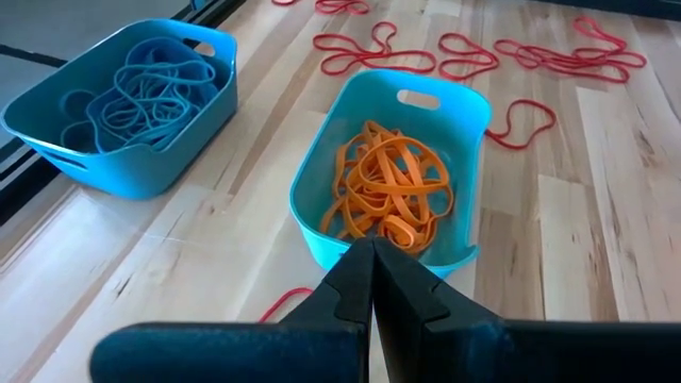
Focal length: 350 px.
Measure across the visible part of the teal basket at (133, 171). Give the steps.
Physical size: about 15.3 cm
Edge pixels: (57, 166), (236, 46)
Apparent size = sqrt((236 - 57)^2 + (166 - 46)^2) = 216 px
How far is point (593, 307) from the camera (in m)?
0.21
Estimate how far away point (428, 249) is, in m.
0.23
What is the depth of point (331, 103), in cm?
32.7
